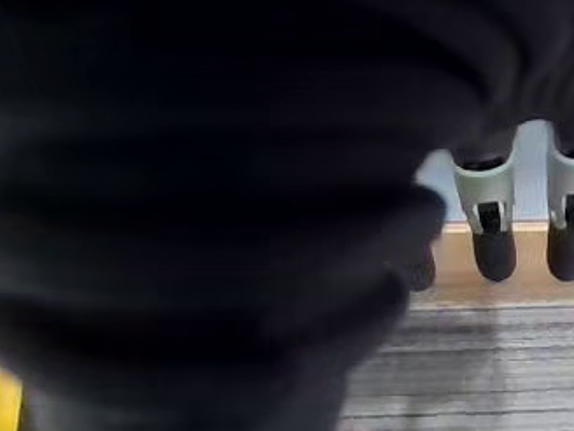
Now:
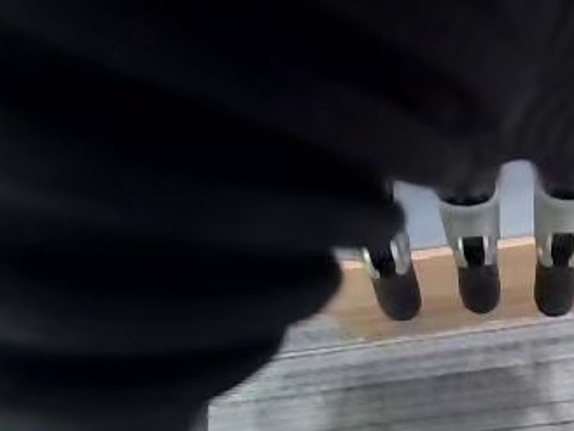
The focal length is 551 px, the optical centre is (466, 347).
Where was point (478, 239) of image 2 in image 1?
moved
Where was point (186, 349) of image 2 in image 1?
on the gripper
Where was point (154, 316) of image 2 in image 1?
on the gripper
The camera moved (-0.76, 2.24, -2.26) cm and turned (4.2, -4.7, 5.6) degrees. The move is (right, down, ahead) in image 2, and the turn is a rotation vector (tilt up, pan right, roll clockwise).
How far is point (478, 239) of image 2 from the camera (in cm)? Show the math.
Same point in image 1: it moved, so can't triangulate
Depth ≈ 20.1 cm
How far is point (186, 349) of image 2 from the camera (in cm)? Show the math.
Same point in image 1: it moves with the camera, so can't triangulate
Depth ≈ 6.9 cm
